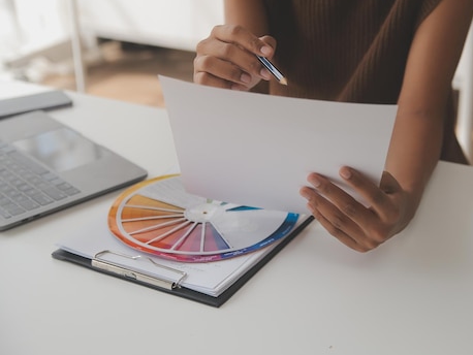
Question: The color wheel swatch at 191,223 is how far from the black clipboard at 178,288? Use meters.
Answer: 0.14 m.

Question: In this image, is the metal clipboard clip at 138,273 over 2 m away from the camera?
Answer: Nope.

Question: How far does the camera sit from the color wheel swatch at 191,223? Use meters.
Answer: 1.41 m.

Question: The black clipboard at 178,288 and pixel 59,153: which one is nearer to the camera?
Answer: The black clipboard at 178,288.

